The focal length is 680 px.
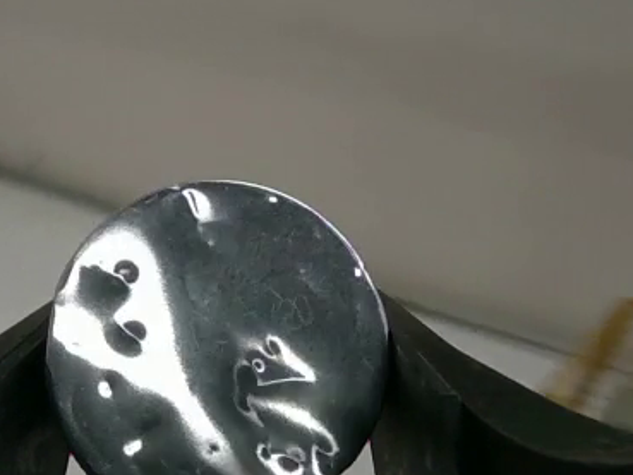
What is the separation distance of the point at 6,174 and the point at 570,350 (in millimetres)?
725

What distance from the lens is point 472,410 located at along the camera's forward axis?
3.31 inches

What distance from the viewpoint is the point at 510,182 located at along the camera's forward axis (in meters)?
0.651

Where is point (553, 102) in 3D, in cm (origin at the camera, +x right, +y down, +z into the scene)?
(20.0, -11.6, 59.4)

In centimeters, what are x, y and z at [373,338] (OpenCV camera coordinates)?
(0.9, 1.7, 11.6)

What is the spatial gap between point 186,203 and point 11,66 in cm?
76.9

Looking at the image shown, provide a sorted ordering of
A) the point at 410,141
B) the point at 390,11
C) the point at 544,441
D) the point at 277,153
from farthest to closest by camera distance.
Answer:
the point at 277,153
the point at 410,141
the point at 390,11
the point at 544,441

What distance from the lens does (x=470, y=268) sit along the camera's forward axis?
721 mm

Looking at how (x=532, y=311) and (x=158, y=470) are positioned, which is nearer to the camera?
(x=158, y=470)

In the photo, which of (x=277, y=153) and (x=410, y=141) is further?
(x=277, y=153)

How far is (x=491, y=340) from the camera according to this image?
729mm

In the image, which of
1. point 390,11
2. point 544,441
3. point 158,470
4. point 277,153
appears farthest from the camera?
point 277,153

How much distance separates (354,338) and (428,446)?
0.024 m

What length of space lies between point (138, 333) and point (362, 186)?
1.994 feet

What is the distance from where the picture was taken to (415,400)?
10.3 centimetres

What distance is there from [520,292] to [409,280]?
115 millimetres

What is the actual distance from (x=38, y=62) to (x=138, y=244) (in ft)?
2.422

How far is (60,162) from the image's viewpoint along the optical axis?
84.3cm

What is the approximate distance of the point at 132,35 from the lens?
69.4cm

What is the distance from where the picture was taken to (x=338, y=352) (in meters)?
0.114

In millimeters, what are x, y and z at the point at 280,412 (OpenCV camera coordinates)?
(-6, 28, 110)

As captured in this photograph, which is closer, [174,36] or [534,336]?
[174,36]

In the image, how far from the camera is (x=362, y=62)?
62.9 cm
